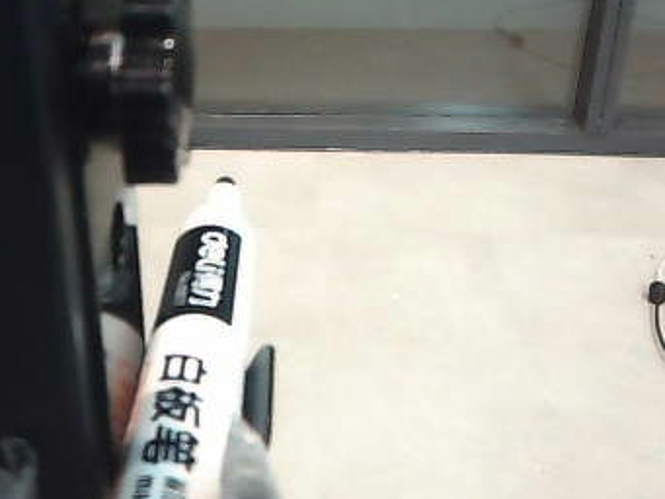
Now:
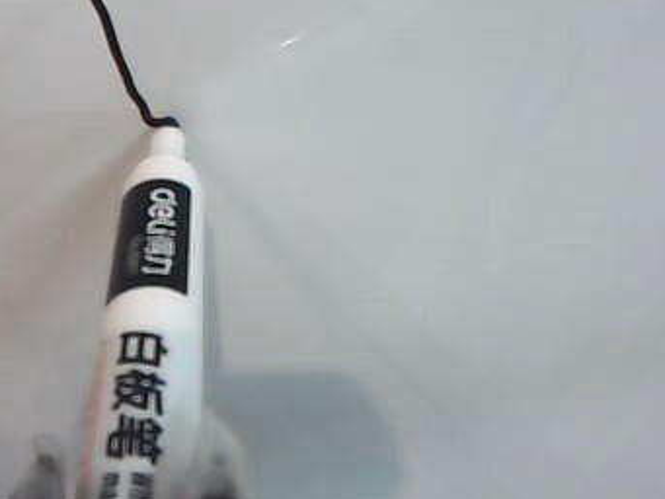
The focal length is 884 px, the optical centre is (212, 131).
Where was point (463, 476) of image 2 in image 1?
out of view
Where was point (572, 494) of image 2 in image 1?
out of view
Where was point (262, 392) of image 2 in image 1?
out of view
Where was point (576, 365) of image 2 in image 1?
out of view
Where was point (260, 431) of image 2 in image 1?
out of view
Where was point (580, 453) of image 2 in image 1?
out of view
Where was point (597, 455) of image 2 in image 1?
out of view
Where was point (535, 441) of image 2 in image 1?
out of view
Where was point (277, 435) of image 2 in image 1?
out of view
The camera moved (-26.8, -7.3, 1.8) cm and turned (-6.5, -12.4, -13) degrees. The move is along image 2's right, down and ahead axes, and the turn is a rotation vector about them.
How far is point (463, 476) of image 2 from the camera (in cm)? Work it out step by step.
Match in image 1: out of view, so can't triangulate
Depth by eye ≈ 19.8 cm
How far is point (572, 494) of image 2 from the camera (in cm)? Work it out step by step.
Match in image 1: out of view, so can't triangulate
Depth by eye ≈ 18.8 cm
